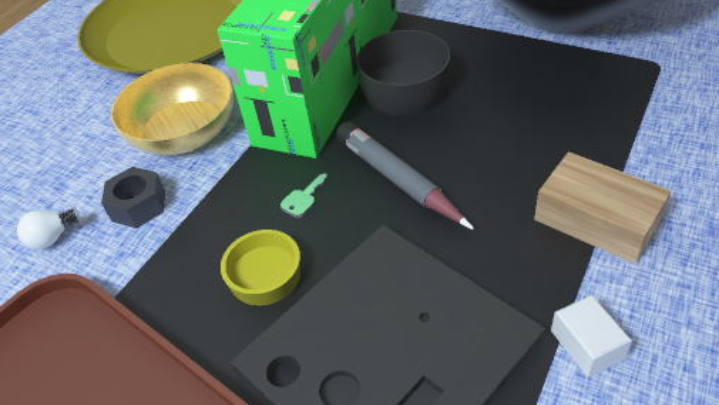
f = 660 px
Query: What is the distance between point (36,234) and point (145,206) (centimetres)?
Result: about 7.5 cm
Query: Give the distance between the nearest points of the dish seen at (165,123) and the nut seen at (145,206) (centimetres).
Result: about 1.9 cm
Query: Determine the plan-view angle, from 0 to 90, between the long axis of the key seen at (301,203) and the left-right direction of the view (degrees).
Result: about 54°
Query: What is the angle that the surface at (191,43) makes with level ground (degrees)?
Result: about 0°
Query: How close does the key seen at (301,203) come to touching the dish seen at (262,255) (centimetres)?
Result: about 2.7 cm
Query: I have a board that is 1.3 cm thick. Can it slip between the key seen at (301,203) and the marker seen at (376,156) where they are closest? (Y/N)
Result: Y
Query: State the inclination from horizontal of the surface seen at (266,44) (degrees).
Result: about 90°
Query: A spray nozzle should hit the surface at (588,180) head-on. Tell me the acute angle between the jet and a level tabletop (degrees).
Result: about 90°
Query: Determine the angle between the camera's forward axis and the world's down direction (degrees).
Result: about 43°
